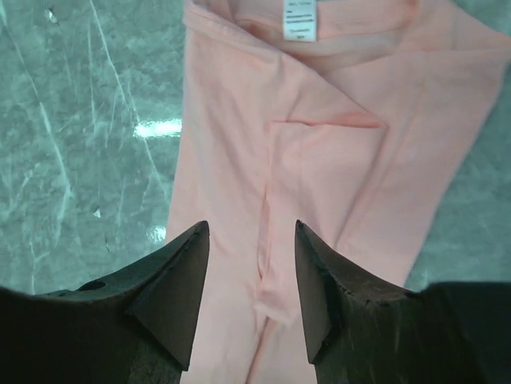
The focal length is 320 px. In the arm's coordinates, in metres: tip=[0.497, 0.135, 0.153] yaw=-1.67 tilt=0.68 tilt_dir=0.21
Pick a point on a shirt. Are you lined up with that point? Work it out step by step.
Shirt: pixel (319, 160)
Spot straight below the gripper: (294, 176)
Offset right in the picture ≈ 0.022 m
Offset up in the picture ≈ 0.015 m
Picture right, in the arm's axes = (cos(yaw), sin(yaw)) = (cos(-1.67), sin(-1.67)) = (-0.099, -0.995)
Picture up, in the arm's axes = (-sin(yaw), cos(yaw)) = (0.995, -0.099)
Move = offset right · picture right + offset up · picture up = 0.022 · (-0.099, -0.995) + 0.015 · (0.995, -0.099) = (0.013, -0.023) m
Target = tip + move = (0.497, 0.135) + (0.013, -0.023) = (0.510, 0.112) m
Distance to move = √(0.013² + (-0.023)²) = 0.026 m
Lined up (within 0.02 m)? 0.026 ≥ 0.02, so no
